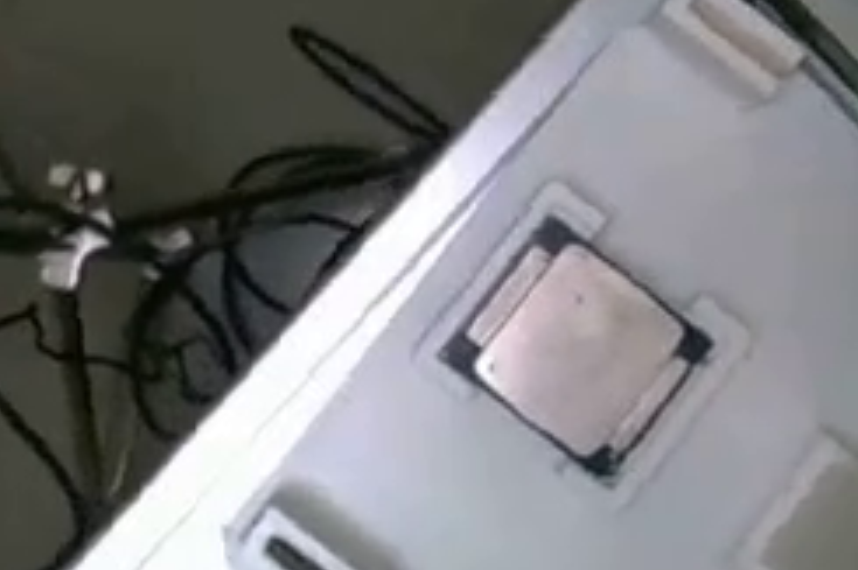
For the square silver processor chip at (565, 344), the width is 2 inches.
